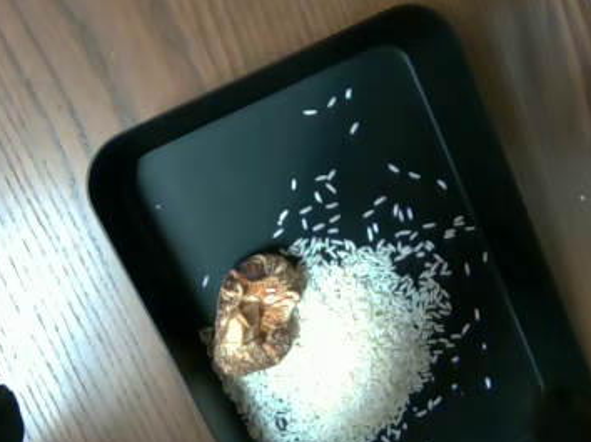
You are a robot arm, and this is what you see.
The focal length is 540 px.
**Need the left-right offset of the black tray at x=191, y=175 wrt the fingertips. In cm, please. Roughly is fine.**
left 4

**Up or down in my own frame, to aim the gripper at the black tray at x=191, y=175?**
down

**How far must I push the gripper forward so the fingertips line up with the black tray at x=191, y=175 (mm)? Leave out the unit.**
195

